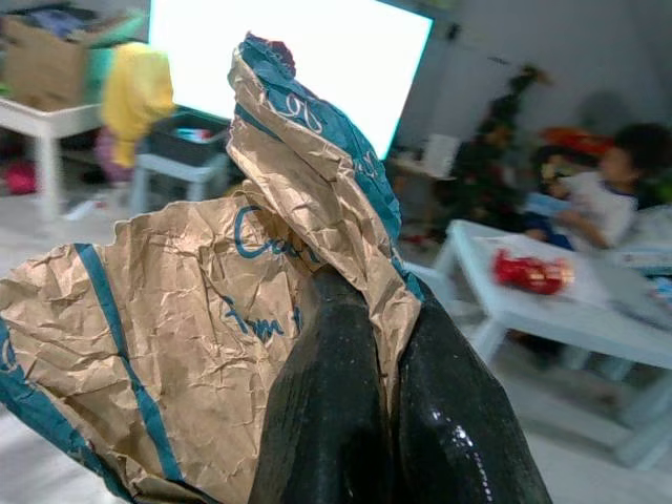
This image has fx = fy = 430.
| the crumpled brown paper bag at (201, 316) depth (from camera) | 4.6 inches |
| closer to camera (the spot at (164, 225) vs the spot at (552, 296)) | the spot at (164, 225) |
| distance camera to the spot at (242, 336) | 4.6 inches |
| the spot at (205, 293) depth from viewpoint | 4.8 inches |
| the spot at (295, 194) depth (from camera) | 3.8 inches |
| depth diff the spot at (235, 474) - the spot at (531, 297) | -38.7 inches |
